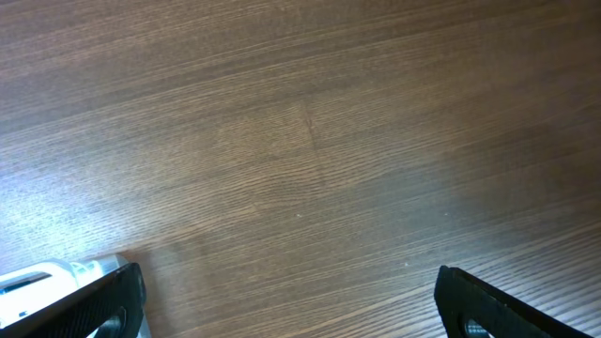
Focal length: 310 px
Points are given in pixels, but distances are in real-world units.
the point at (222, 309) / the point at (362, 254) distance - 15cm
the point at (362, 254) observed depth - 31cm
range to the point at (27, 65) - 30cm
